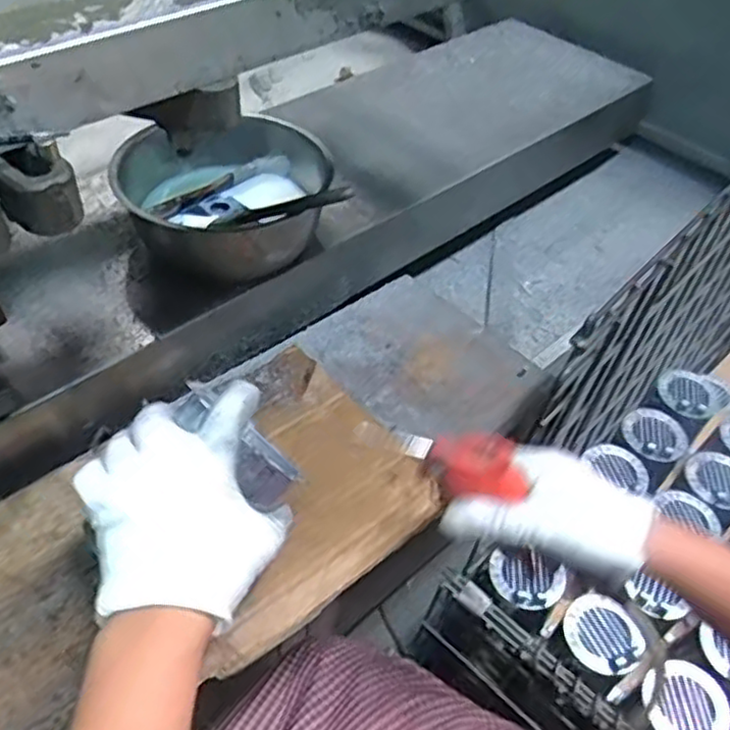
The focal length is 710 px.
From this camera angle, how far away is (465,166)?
2.529 ft

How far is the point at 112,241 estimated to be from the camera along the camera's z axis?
2.151ft

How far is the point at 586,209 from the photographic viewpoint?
909mm

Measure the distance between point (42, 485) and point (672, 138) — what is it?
856 millimetres

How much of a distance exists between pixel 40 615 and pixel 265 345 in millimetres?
314

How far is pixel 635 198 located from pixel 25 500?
776 mm

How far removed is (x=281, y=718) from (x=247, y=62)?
52.7 cm

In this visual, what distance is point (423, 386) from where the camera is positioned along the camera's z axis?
0.639 metres

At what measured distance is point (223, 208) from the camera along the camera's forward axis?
0.648 meters

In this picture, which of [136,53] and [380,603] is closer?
[136,53]

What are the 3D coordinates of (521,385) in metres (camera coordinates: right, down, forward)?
(0.138, 0.018, 0.630)

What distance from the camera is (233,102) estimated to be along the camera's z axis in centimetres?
39.6

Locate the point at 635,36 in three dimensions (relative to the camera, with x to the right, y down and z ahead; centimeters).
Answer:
(38.6, -46.9, 101.9)

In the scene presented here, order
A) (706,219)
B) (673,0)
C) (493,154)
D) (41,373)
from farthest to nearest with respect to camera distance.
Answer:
(673,0), (493,154), (706,219), (41,373)

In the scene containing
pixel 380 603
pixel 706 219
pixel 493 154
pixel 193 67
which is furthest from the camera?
pixel 380 603

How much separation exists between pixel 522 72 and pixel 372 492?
65.7 cm

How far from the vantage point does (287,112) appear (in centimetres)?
78.8

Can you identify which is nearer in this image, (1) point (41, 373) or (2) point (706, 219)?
(1) point (41, 373)

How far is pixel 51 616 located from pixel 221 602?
0.525ft

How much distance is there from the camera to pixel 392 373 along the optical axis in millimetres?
646

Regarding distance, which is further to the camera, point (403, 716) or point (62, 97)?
point (403, 716)

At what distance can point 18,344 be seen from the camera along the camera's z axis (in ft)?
1.879

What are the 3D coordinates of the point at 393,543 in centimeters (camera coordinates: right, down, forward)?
(2.0, 13.0, 52.0)
